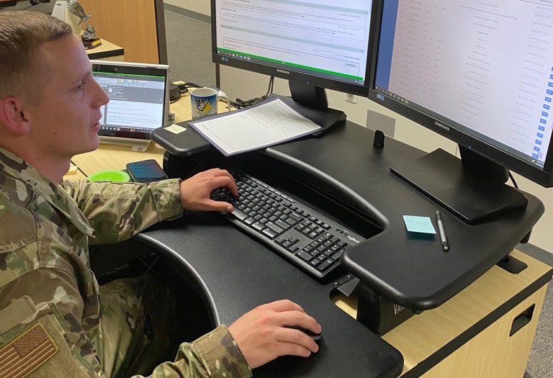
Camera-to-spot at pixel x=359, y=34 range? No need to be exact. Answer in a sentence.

The camera sees the spot at pixel x=359, y=34 at a depth of 1.8 m.

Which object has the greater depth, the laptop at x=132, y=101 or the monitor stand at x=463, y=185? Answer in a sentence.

Between the laptop at x=132, y=101 and the monitor stand at x=463, y=185, the greater distance from the camera belongs to the laptop.

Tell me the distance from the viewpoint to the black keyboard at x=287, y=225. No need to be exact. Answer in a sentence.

Looking through the camera, the black keyboard at x=287, y=225 is about 1.6 m away.

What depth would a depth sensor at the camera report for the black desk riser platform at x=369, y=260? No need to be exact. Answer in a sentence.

The depth of the black desk riser platform at x=369, y=260 is 1.4 m.

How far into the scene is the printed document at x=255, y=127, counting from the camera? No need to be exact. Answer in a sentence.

From the lens, the printed document at x=255, y=127 is about 1.9 m away.

